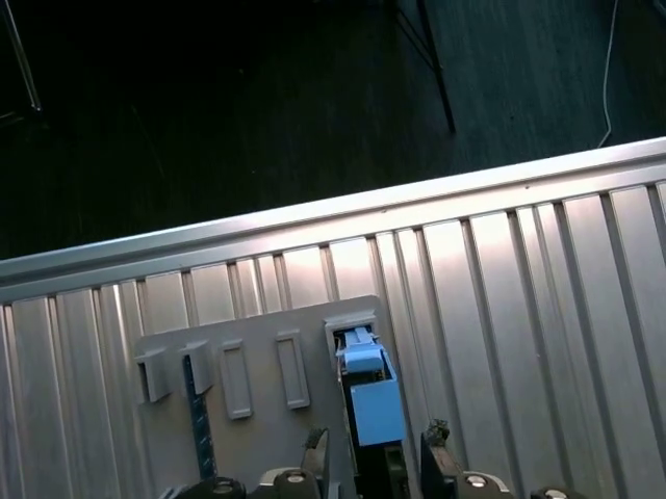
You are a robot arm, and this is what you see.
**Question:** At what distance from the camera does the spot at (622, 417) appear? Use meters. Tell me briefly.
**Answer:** The spot at (622, 417) has a depth from the camera of 0.329 m.

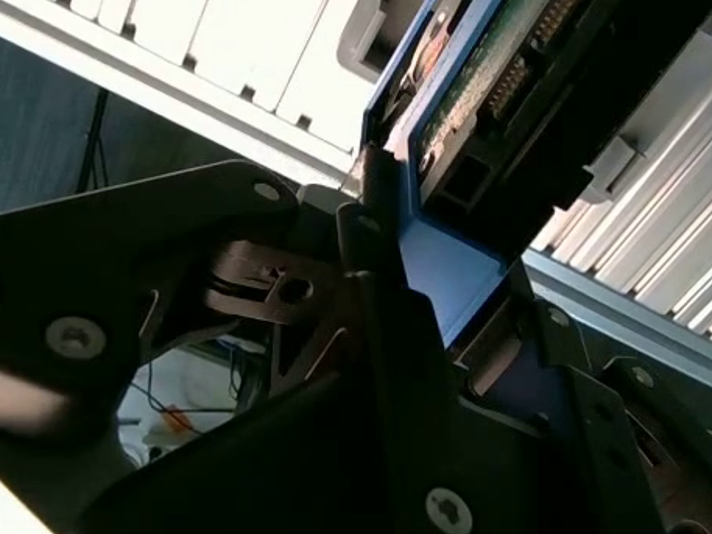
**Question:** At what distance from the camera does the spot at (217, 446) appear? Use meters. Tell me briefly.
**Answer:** The spot at (217, 446) has a depth from the camera of 0.068 m.

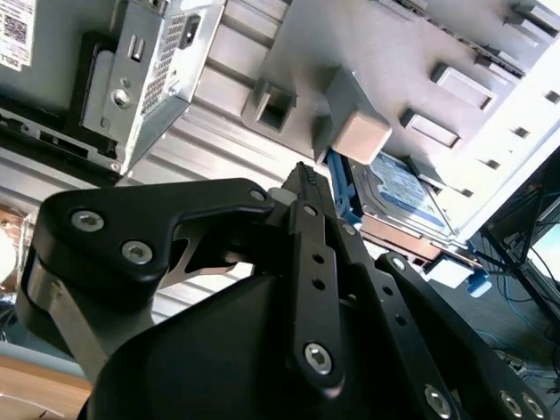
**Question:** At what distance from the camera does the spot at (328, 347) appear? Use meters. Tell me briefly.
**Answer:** The spot at (328, 347) has a depth from the camera of 0.067 m.

